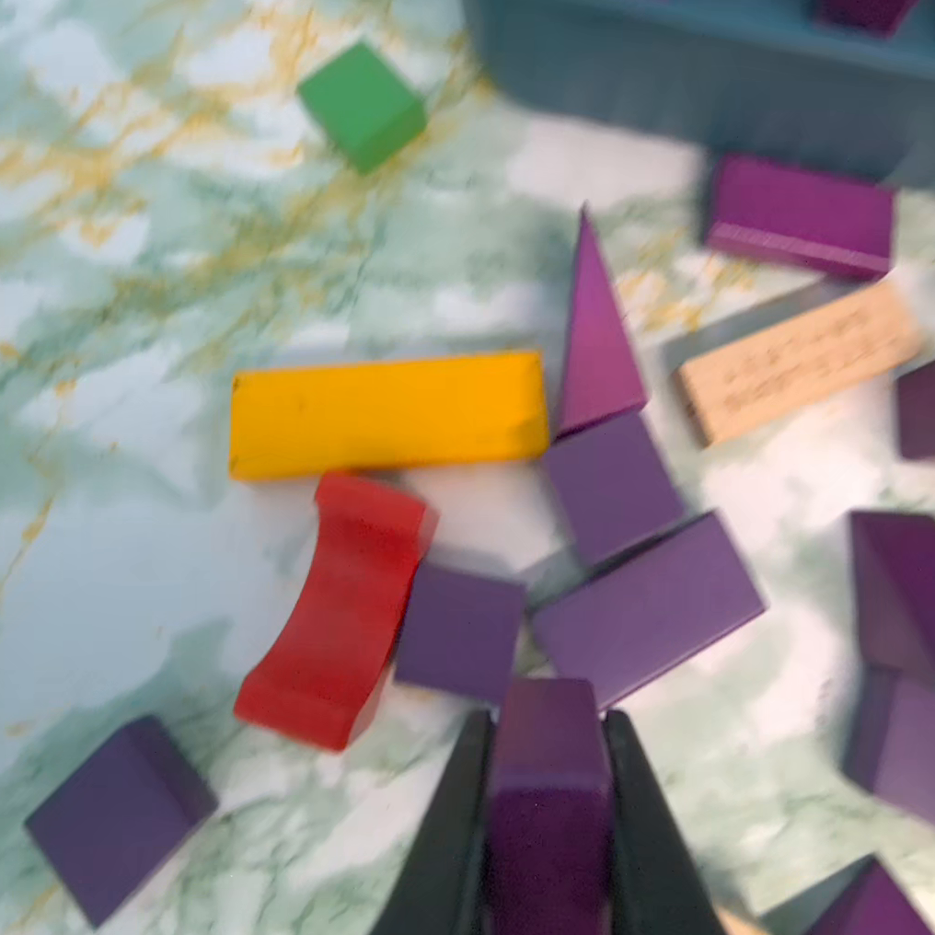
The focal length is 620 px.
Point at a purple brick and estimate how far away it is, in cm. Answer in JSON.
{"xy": [128, 808], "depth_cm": 15.3}
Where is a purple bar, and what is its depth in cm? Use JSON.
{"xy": [802, 217], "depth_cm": 20.2}
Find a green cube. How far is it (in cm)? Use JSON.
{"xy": [361, 102], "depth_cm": 20.3}
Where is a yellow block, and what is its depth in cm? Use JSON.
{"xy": [446, 409], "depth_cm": 18.0}
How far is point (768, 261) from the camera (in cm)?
21.0
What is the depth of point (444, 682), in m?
0.162
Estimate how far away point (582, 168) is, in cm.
21.9
